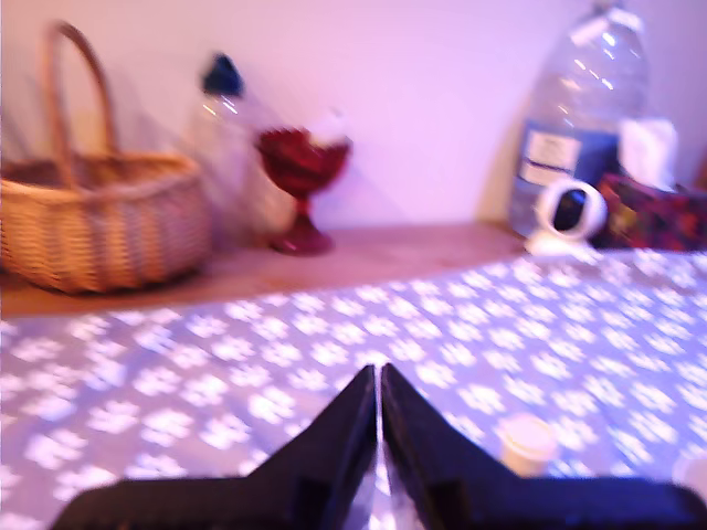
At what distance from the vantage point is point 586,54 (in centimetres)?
70.0

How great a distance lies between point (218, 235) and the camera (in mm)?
708

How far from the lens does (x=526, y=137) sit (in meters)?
0.768

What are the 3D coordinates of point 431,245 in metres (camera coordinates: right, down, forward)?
(0.107, -0.035, 0.723)

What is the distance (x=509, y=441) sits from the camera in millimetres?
325

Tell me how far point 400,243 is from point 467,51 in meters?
0.287

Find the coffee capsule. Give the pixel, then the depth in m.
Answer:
[528,441], 0.321 m

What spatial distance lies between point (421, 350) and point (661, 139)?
1.503 ft

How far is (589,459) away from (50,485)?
0.362m

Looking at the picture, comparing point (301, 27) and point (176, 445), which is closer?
point (176, 445)

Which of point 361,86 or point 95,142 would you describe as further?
point 361,86

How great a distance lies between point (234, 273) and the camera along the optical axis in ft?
1.982

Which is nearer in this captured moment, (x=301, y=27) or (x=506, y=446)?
(x=506, y=446)

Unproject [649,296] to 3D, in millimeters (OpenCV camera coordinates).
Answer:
(355, 33, 611)

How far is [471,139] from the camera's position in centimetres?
77.2

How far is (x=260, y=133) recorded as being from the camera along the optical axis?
645 millimetres

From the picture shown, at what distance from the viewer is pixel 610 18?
68.0 centimetres

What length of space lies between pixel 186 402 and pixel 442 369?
22.0 centimetres
